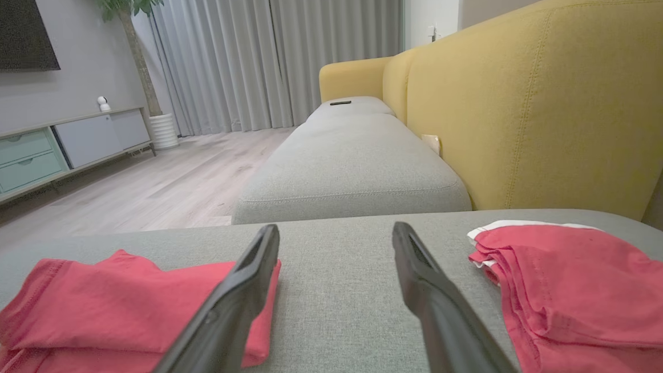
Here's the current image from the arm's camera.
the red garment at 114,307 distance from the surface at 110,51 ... 3613 mm
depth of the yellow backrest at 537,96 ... 474 mm
